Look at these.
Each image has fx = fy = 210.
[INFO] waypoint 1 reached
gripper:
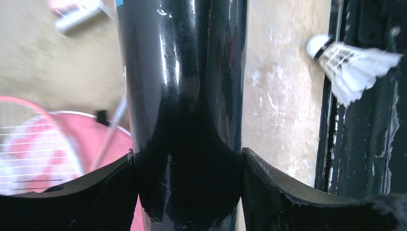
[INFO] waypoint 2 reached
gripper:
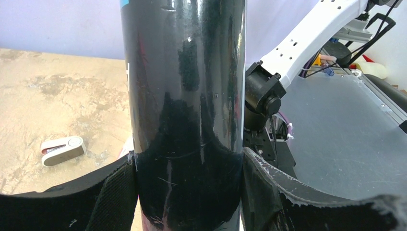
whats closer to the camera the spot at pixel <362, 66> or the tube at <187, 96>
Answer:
the tube at <187, 96>
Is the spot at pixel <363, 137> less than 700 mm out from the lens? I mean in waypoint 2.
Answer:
yes
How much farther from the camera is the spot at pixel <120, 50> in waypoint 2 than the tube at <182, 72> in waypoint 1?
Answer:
543 mm
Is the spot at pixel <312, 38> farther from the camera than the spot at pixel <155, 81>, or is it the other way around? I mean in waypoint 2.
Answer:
the spot at pixel <312, 38>
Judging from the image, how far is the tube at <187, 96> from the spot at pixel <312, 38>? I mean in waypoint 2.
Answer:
358 mm
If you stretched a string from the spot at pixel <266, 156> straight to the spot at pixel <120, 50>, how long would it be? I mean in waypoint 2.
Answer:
521 mm
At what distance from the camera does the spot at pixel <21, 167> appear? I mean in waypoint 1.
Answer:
244 mm
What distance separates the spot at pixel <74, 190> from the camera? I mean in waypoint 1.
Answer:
73 mm
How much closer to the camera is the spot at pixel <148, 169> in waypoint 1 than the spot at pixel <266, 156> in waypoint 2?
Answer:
323 mm
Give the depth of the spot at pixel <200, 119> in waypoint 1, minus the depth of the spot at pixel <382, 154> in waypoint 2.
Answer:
-406 mm
